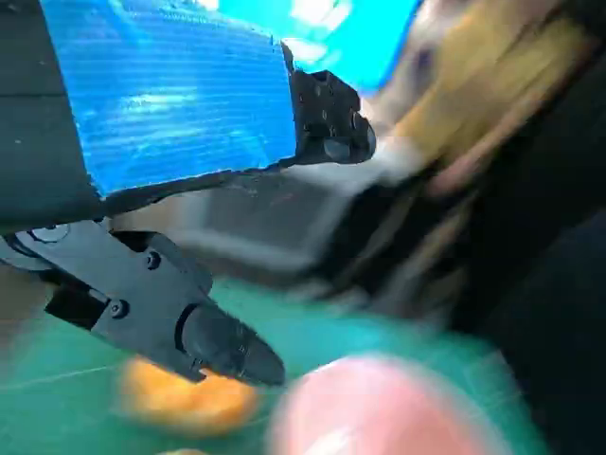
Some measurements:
- the depth at the spot at [306, 324]?
- 21.2 inches.
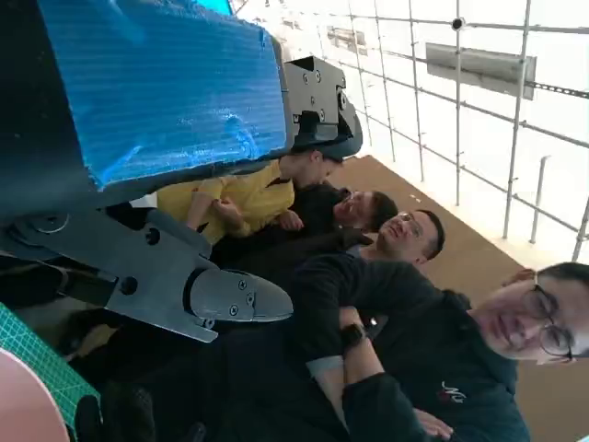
- the depth at the spot at [18, 406]?
- 11.7 inches.
